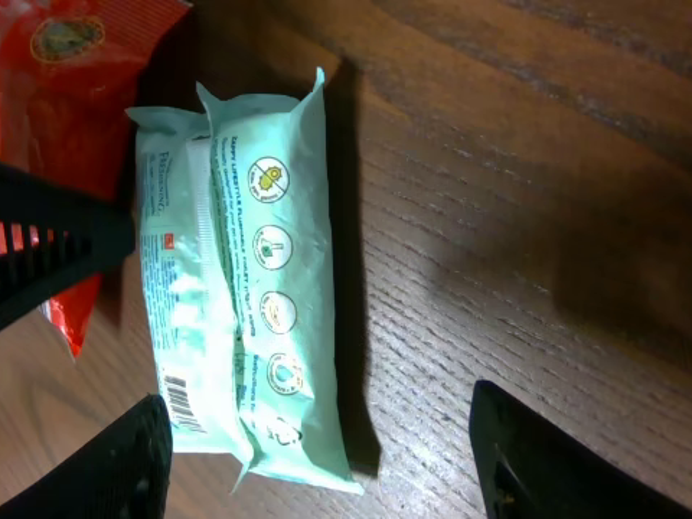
Q1. Say which is more distant from the camera: the surface at <336, 450> or the surface at <15, 82>.
A1. surface at <15, 82>

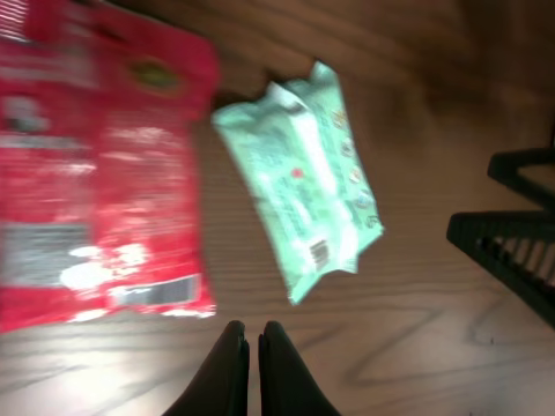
Q2. Say which is more distant from the camera: the surface at <419, 391> or the surface at <90, 32>.
A2. surface at <419, 391>

